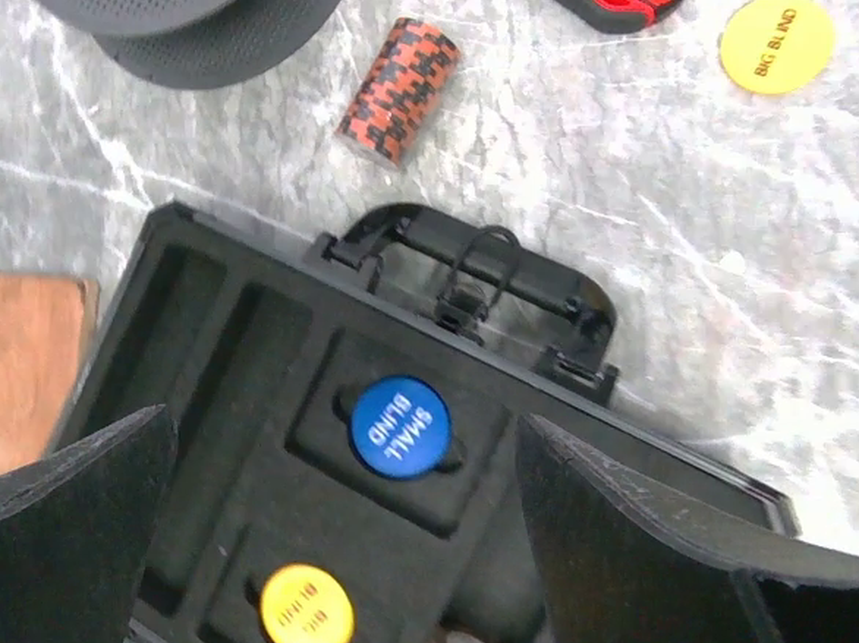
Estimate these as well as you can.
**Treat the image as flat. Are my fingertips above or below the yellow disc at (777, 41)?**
Below

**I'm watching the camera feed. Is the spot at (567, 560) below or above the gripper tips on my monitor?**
Below

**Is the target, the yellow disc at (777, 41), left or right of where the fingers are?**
Right

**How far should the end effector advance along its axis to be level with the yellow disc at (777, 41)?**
23.0 cm

